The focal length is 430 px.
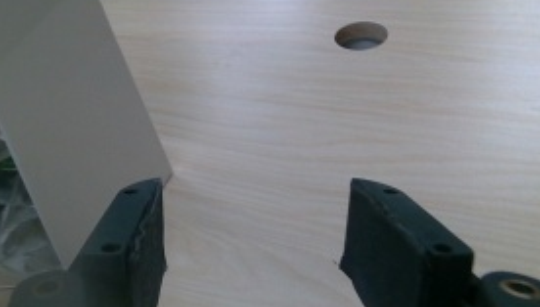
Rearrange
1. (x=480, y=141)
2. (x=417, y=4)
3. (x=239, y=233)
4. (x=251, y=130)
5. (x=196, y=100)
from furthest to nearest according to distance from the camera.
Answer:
(x=417, y=4) → (x=196, y=100) → (x=251, y=130) → (x=480, y=141) → (x=239, y=233)

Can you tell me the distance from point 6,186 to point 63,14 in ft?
0.389

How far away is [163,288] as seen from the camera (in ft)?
0.878

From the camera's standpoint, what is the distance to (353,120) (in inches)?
14.01

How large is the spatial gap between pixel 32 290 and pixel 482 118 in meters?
0.341

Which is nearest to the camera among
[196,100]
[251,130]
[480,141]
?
[480,141]

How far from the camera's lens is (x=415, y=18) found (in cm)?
44.4

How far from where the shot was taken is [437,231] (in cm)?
7.9

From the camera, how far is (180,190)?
0.327 meters

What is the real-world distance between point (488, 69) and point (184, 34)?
308 mm

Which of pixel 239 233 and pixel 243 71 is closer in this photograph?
pixel 239 233

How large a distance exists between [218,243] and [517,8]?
0.354m

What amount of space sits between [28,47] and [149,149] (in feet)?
0.396

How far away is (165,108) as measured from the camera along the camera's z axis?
1.325ft

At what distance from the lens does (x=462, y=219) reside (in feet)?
0.917

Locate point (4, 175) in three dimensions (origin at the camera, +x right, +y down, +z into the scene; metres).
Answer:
(-0.170, 0.013, 0.254)

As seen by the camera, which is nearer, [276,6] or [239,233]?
[239,233]

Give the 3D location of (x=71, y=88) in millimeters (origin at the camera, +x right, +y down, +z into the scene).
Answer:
(-109, -36, 224)

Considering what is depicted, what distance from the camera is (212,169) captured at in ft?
1.111

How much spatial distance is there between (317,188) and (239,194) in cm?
5.7

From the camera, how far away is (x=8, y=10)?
183 millimetres

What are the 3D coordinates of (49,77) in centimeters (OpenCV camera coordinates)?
(-11.3, -3.9, 20.9)

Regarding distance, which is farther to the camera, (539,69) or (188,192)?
(539,69)
